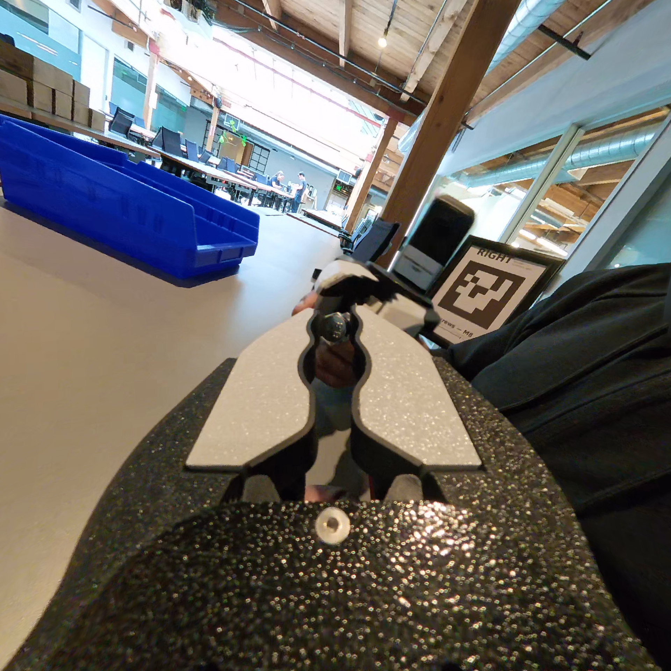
How far is it from the blue plastic bin @ <127, 203> over to the dark sleeve @ <581, 363>? Use millimeters. -> Roughly 507 mm.
How far is it from the wooden post @ <435, 127> over to the framed marker card @ <483, 290>? Use millimeters. -> Roughly 1251 mm.
How far is it from the grey table @ <90, 363> over to the spot at pixel <74, 322>? Use millimeters. -> Roughly 60 mm.
